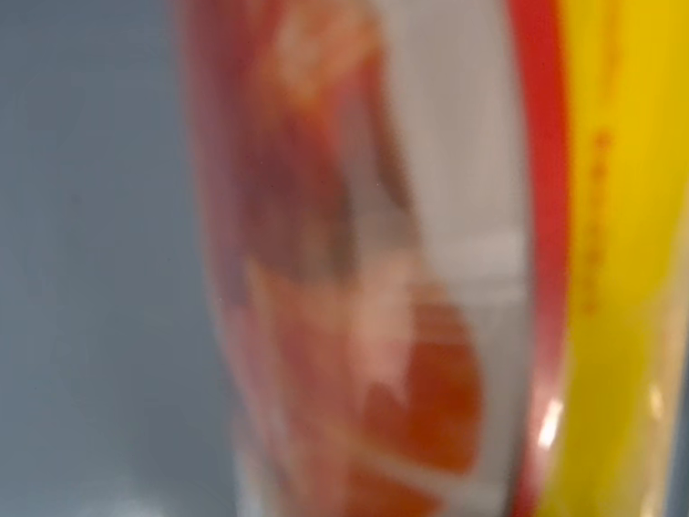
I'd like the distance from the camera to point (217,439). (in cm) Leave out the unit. 10.2
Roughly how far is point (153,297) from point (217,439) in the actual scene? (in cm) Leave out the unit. 2.3
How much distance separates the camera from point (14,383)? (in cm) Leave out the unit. 9.7
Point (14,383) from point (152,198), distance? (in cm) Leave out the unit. 3.2
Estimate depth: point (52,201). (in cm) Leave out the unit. 9.3
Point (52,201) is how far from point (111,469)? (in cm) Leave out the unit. 3.9
